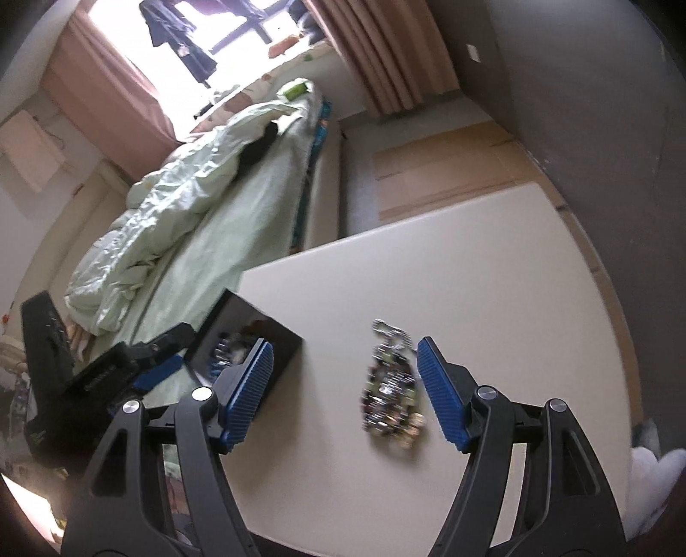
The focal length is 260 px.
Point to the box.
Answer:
(275, 339)

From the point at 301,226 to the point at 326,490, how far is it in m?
0.603

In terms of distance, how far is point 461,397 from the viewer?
73 mm

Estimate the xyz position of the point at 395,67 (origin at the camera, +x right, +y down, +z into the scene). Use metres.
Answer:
(0.291, -1.149, 1.099)

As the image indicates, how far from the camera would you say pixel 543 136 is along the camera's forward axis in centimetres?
60.1

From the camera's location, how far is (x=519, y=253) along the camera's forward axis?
0.694 ft

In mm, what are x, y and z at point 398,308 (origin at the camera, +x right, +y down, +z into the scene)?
(54, 32, 250)

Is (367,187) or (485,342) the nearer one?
(485,342)

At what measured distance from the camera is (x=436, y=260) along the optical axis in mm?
257

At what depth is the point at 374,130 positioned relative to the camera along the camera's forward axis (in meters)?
1.438

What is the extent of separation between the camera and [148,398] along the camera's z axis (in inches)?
14.28

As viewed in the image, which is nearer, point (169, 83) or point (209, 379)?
point (209, 379)

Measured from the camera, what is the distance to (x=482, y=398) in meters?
0.069

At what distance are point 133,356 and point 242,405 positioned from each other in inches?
3.93

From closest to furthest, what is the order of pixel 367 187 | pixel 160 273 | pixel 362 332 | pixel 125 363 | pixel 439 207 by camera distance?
pixel 125 363 < pixel 362 332 < pixel 160 273 < pixel 439 207 < pixel 367 187

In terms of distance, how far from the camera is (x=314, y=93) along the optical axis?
110.3cm

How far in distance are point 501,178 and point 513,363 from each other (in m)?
0.891

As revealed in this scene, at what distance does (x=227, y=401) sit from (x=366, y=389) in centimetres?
17.0
